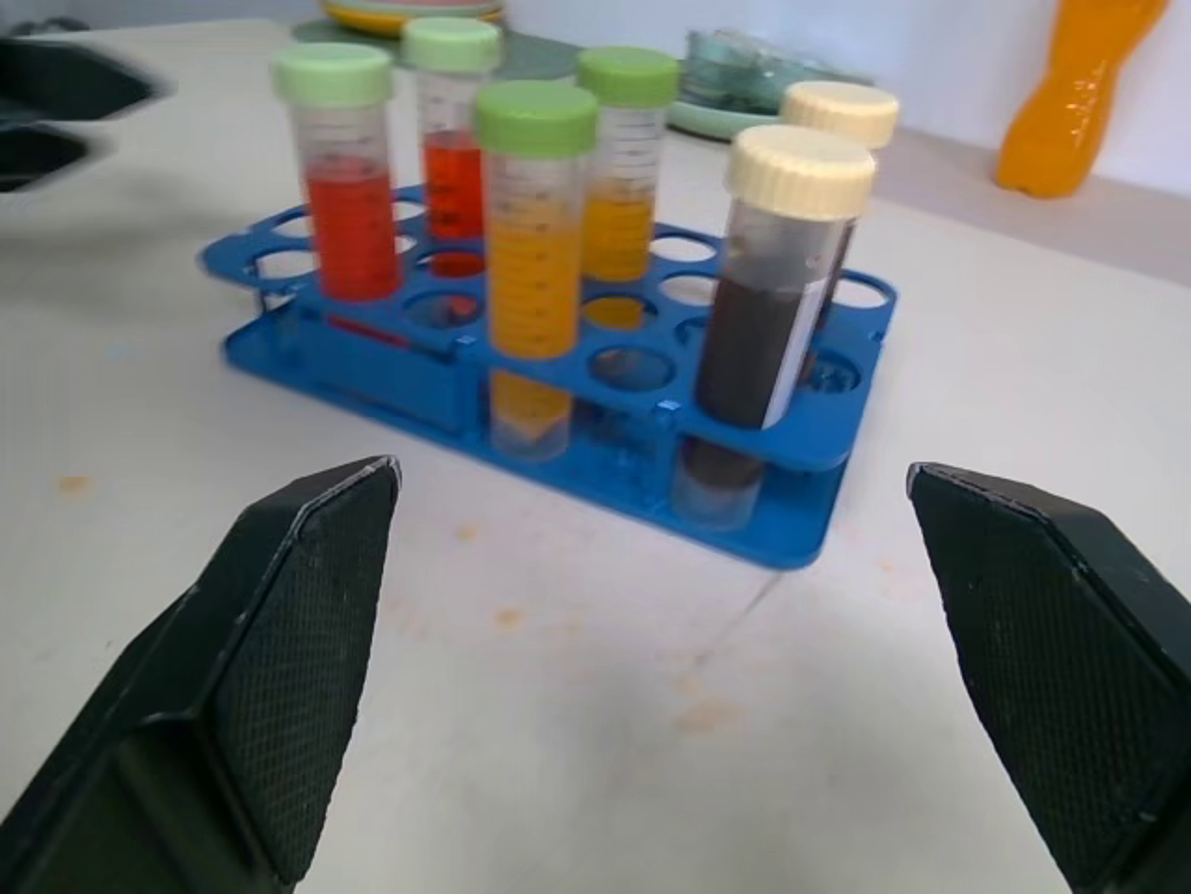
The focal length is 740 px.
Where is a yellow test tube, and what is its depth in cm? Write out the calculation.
Position in the image: (635, 82)
Endpoints: (628, 47), (628, 280)
Size in pixels = 280 − 47 = 233 px
Physical size ≈ 7.8 cm
Depth = focal length × physical size / size in pixels = 740 × 7.8 / 233 = 24.8 cm
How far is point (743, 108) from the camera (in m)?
0.569
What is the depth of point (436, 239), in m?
0.295
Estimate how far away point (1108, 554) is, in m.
0.069
